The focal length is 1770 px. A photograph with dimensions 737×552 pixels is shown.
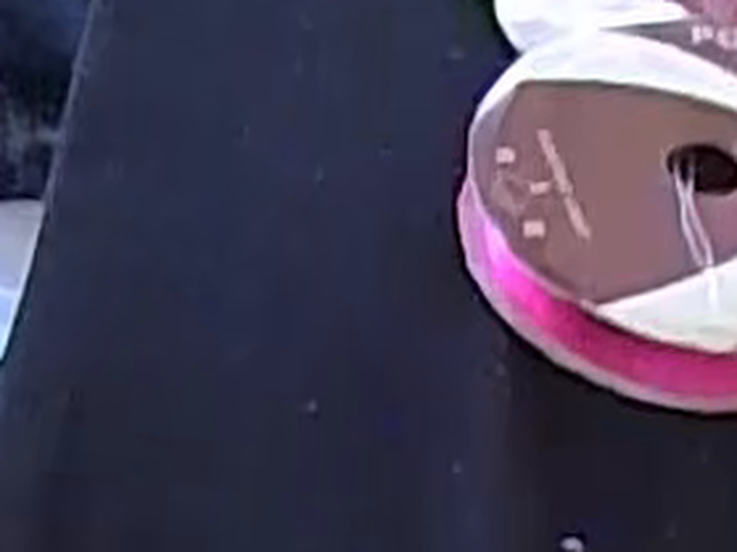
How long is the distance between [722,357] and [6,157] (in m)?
0.859

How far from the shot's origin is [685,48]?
0.406 meters

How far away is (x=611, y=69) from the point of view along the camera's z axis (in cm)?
40.3

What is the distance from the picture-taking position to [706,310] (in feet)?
1.150

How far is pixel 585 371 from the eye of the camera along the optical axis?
1.193ft

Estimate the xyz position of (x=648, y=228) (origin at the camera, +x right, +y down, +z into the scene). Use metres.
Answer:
(0.057, -0.010, 0.366)

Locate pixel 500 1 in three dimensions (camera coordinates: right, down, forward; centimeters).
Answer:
(3.2, -6.8, 44.0)

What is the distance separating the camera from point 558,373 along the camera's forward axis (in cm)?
36.9

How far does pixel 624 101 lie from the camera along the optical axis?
0.395m

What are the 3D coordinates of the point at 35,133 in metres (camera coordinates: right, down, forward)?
(-0.212, -0.091, 1.126)

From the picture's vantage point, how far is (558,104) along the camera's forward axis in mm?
393

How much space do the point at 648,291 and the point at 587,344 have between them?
17mm

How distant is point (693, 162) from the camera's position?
383 millimetres

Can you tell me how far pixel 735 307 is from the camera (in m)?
0.350
